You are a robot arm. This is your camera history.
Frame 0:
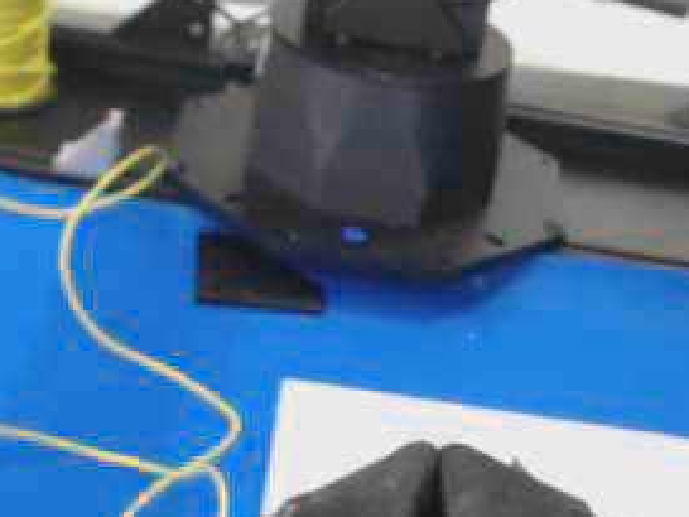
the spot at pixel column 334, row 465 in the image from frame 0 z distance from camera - 62.0 cm
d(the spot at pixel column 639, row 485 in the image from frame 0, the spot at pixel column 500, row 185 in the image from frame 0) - 22.9 cm
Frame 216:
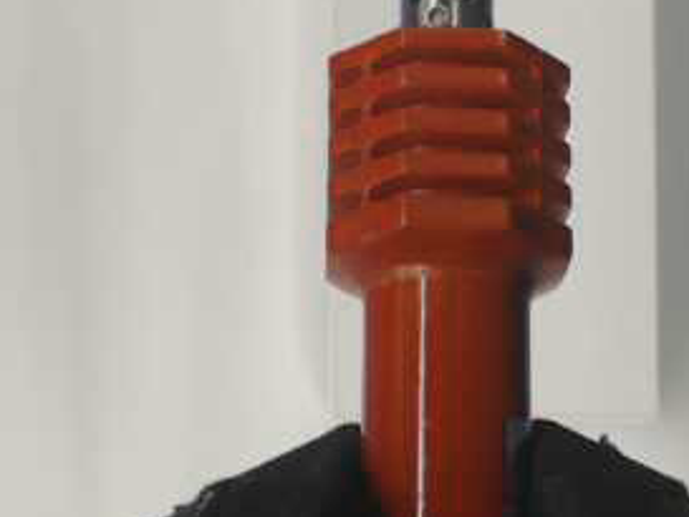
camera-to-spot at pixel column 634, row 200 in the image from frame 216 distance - 28.4 cm
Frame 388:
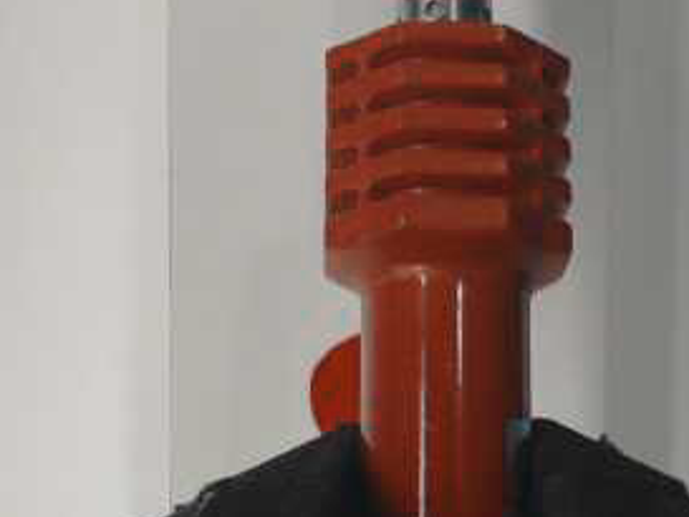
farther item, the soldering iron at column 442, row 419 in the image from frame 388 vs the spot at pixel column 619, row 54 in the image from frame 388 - The spot at pixel column 619, row 54 in the image from frame 388
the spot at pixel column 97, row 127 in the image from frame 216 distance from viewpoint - 29.2 cm
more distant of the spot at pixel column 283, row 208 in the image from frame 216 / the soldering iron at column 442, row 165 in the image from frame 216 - The spot at pixel column 283, row 208 in the image from frame 216
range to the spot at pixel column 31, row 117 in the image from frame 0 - 87.4 cm
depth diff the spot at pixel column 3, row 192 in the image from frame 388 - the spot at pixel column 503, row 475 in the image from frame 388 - 7.0 cm
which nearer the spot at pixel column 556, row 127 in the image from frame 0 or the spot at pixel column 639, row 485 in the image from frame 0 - The spot at pixel column 639, row 485 in the image from frame 0
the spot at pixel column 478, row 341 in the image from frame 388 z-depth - 15.1 cm
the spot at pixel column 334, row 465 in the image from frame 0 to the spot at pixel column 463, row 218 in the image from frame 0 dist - 18.7 cm
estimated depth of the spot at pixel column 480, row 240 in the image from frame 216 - 15.1 cm
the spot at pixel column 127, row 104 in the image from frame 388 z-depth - 22.0 cm
